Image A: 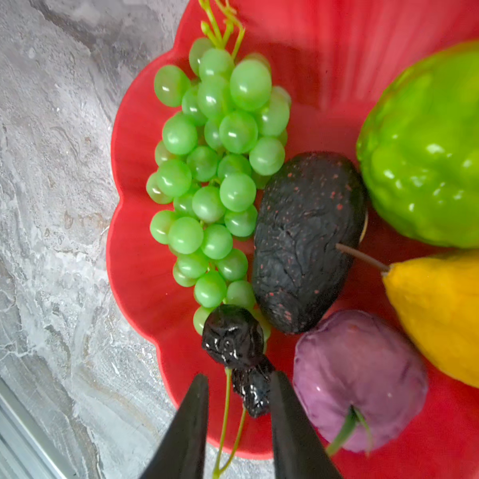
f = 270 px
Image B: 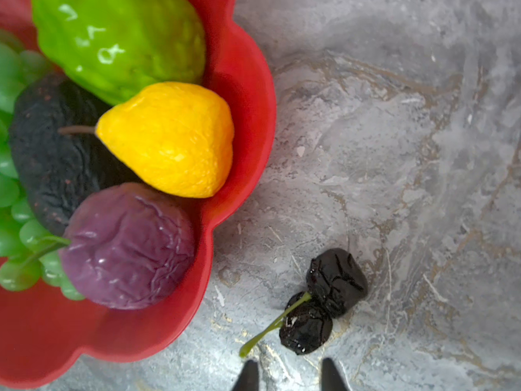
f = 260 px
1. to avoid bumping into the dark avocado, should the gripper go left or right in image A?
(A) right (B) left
(B) left
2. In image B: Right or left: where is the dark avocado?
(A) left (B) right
(A) left
